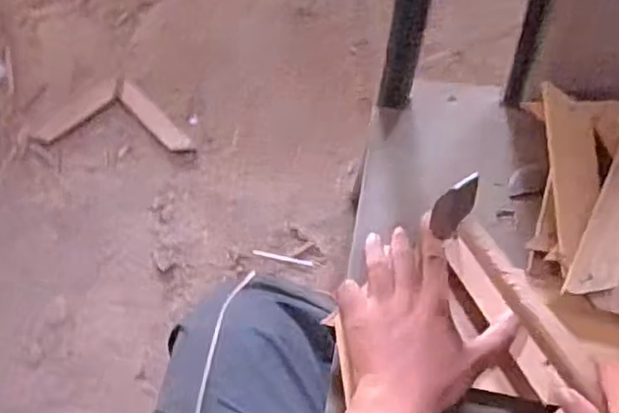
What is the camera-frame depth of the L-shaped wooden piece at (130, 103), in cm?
111.9
